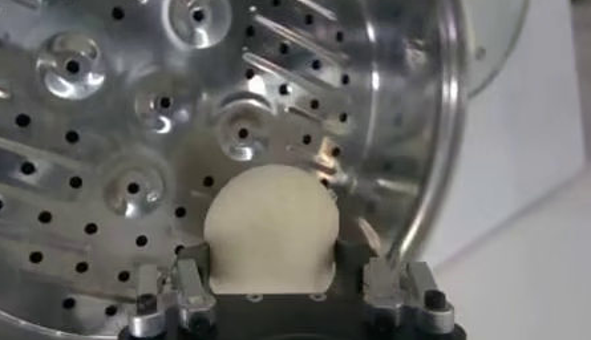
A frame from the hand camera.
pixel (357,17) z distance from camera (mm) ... 282
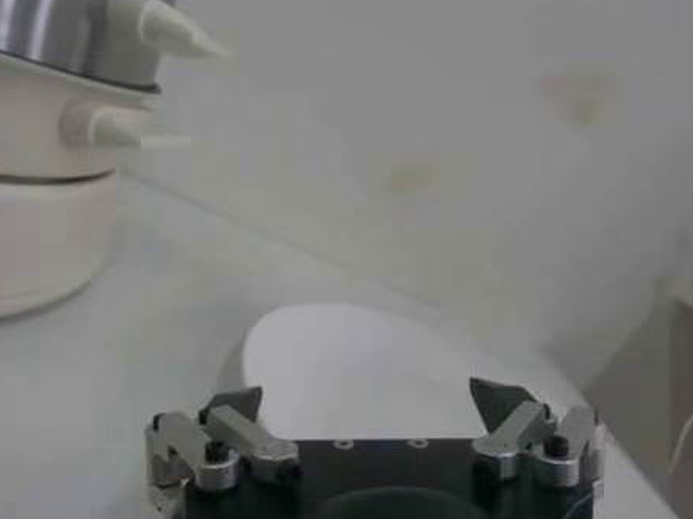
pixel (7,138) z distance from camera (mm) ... 245
